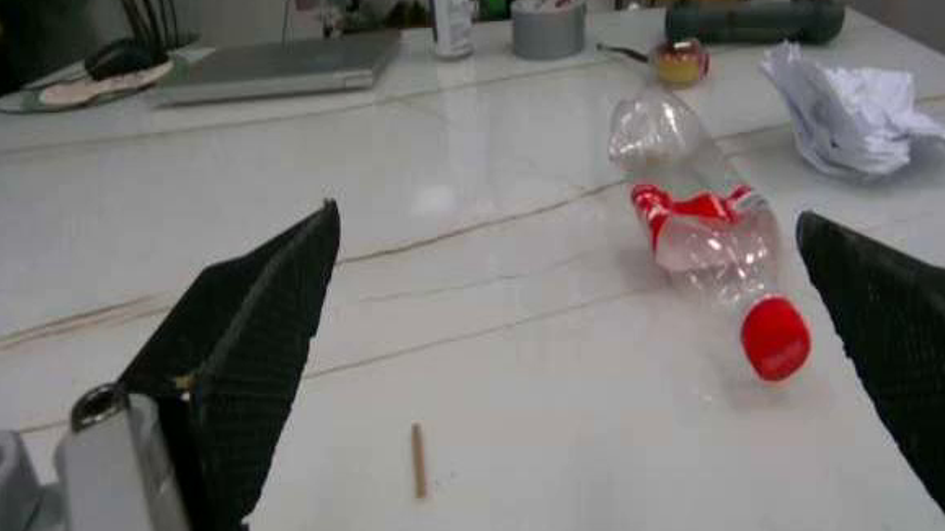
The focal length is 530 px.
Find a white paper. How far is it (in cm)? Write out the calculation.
Location: (859, 111)
Edge pixels: (847, 178), (873, 67)
Span in the image = √((873 − 847)² + (178 − 67)²) = 114 px
True span ≈ 9.5 cm
Distance from the camera = focal length × true span / span in the image = 530 × 9.5 / 114 = 44.2 cm
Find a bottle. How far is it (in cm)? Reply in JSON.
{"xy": [704, 227], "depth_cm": 31.8}
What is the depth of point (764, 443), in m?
0.24
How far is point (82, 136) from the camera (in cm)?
63.5
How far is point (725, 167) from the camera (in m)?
0.42
